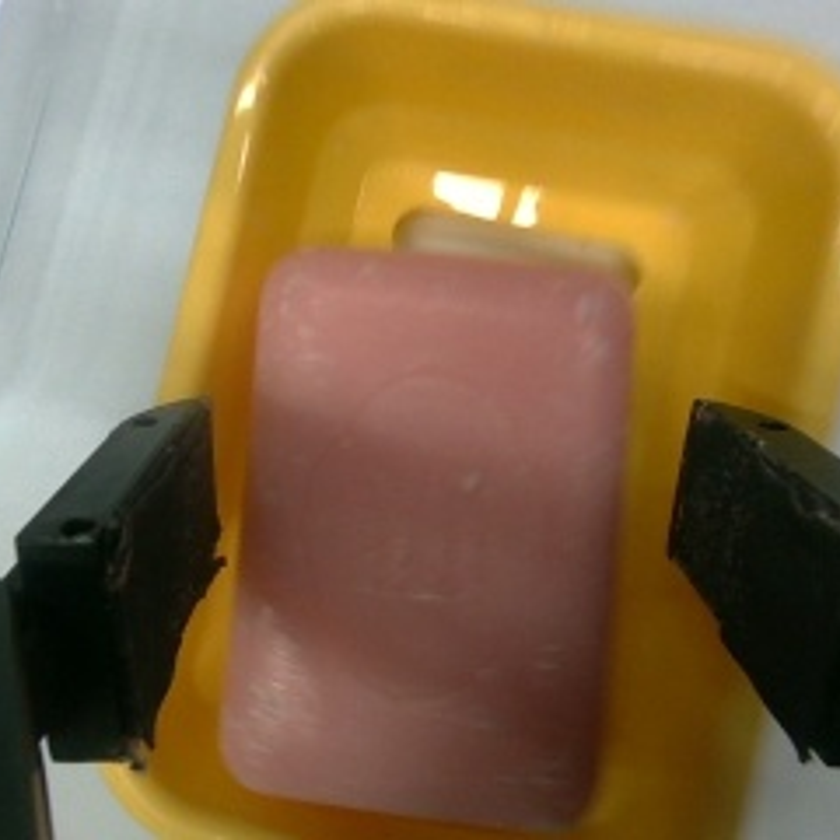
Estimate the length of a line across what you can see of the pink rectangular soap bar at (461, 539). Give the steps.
Actual span ~ 4.9 cm
Edges: (245, 520), (611, 553)
Apparent span = sqrt((611 - 245)**2 + (553 - 520)**2) = 367 px
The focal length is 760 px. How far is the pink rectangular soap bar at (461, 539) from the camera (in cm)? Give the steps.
Distance from the camera = focal length * actual span / apparent span = 760 * 4.9 / 367 = 10.1 cm
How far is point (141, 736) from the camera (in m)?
0.073
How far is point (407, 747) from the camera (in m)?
0.099
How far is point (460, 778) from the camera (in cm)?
9.9
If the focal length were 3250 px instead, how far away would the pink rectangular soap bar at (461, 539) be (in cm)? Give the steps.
Distance from the camera = focal length * actual span / apparent span = 3250 * 4.9 / 367 = 43.4 cm
